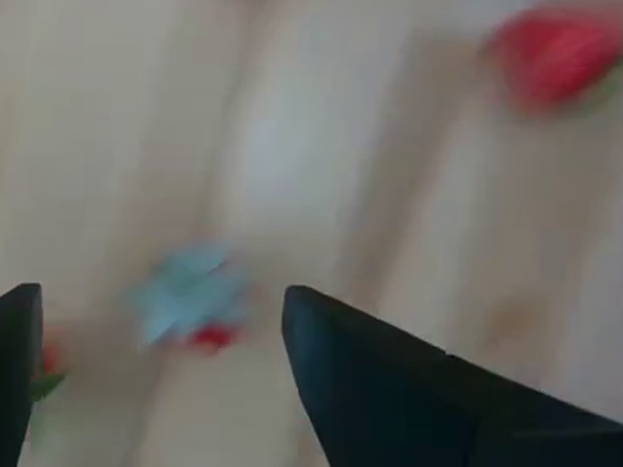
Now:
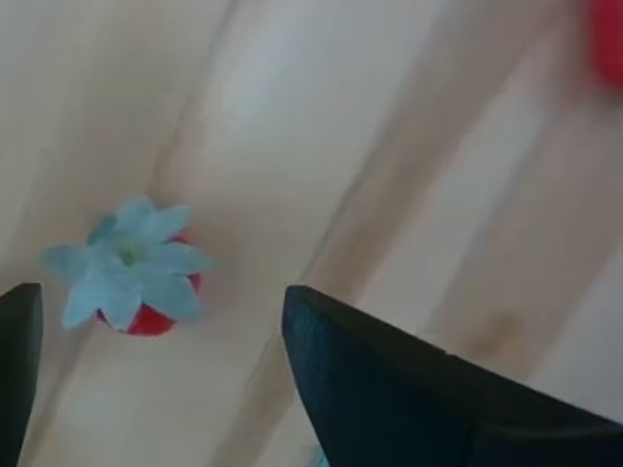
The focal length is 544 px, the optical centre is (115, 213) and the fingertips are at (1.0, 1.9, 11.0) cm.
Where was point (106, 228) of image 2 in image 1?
[163, 271]
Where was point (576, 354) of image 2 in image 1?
[587, 328]
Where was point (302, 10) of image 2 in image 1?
[287, 89]
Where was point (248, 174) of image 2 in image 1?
[268, 216]
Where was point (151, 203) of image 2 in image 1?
[195, 248]
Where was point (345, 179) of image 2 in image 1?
[346, 209]
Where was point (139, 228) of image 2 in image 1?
[189, 267]
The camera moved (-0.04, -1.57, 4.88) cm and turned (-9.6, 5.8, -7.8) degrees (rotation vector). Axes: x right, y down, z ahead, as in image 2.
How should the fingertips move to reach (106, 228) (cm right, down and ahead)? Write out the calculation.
Same point in image 1: (163, 271)
Lens distortion: small
Corrected for the turn = (163, 271) rotated by (9.6, -5.8, 7.8) degrees = (106, 182)
Disparity in y = 182 − 228 = -46 px
Pixels from centre = 182 − 213 = -31 px
Depth = (focal length × move down − pixels from centre × move ahead) / disparity = (544 × (-1.57) − (-31) × 4.88) / (-46) = (-854.08 − (-151.28)) / (-46) = -702.8 / (-46) = 15.3 cm
Right of the camera = (x − centre x) × depth / focal length = (106 − 115) × 15.3 / 544 = -0.3 cm
Down from the camera = (y − centre y) × depth / focal length = (228 − 213) × 15.3 / 544 = 0.4 cm
From the fingertips = (right, down, depth) − fingertips = (-0.3, 0.4, 15.3) − (1.0, 1.9, 11.0) = (-1.3, -1.5, 4.3) cm
If I closed now, would that point be between the fingertips? no
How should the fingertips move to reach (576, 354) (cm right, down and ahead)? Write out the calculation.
Same point in image 1: (587, 328)
Lens distortion: small
Corrected for the turn = (587, 328) rotated by (9.6, -5.8, 7.8) degrees = (475, 283)
Disparity in x = 475 − 576 = -101 px
Pixels from centre = 475 − 115 = 360 px
Depth = (focal length × move right − pixels from centre × move ahead) / disparity = (544 × (-0.04) − 360 × 4.88) / (-101) = (-21.76 − 1756.8) / (-101) = -1778.56 / (-101) = 17.6 cm
Right of the camera ≈ 15.2 cm
Down from the camera ≈ 4.6 cm
From the fingertips = (right, down, depth) − fingertips = (15.2, 4.6, 17.6) − (1.0, 1.9, 11.0) = (14.2, 2.7, 6.6) cm
If I closed now, would that point be between the fingertips? no
